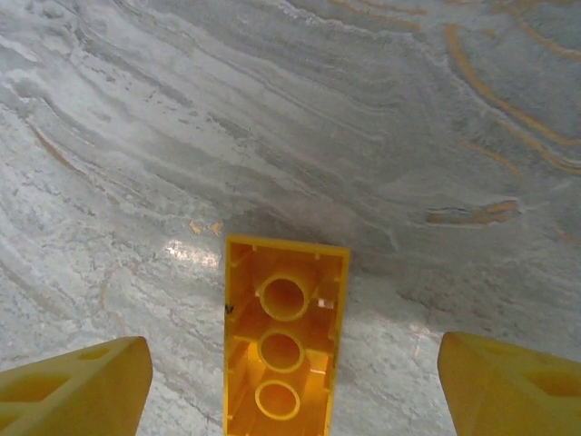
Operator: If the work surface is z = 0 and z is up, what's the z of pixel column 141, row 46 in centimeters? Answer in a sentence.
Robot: Its height is 0.0 cm.
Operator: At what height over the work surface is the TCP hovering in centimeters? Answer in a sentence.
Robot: I'd estimate 2.4 cm.
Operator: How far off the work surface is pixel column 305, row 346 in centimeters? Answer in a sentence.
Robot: It's 2.1 cm up.
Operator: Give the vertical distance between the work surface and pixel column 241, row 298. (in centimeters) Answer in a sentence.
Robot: It's 1.8 cm up.
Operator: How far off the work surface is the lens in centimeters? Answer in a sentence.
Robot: The camera is at 10.5 cm.
